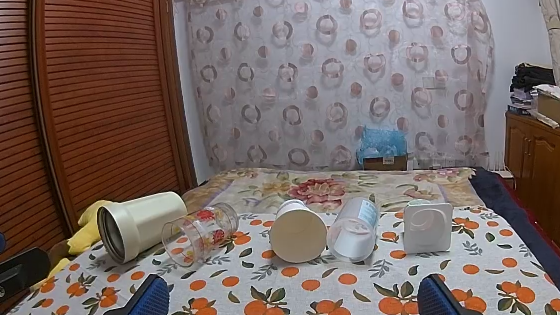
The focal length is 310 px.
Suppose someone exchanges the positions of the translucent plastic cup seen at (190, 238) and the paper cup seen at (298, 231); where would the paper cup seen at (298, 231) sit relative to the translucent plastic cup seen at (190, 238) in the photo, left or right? left
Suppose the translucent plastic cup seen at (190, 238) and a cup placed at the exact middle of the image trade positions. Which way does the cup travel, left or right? left
